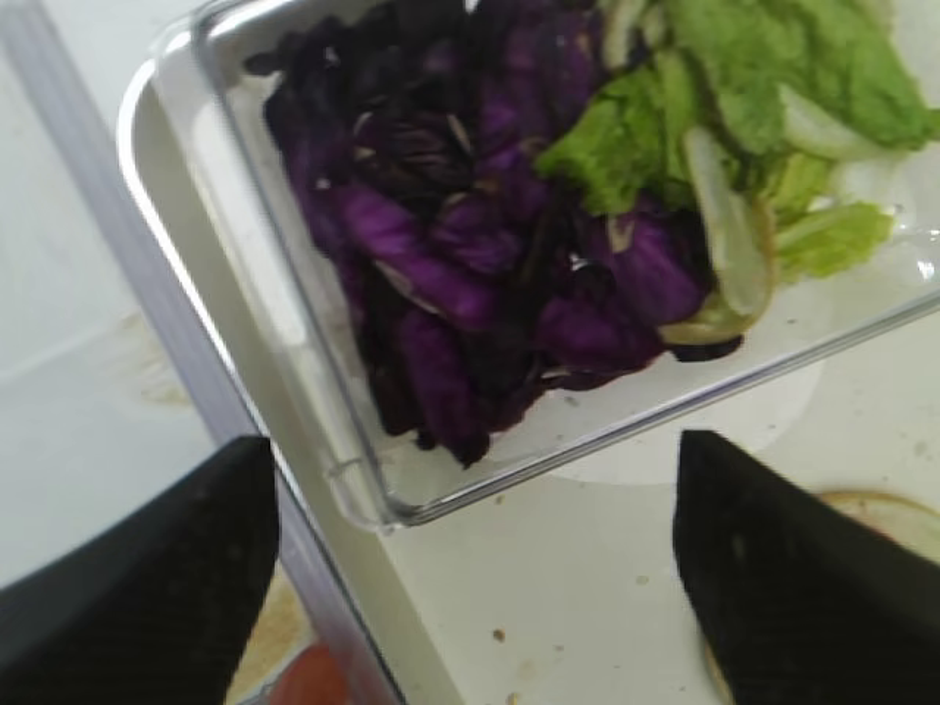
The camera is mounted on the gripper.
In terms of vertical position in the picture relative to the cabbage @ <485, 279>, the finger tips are further down.
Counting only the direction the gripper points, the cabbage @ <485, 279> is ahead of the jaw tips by 8.0 centimetres.
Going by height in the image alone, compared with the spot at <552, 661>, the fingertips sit higher.
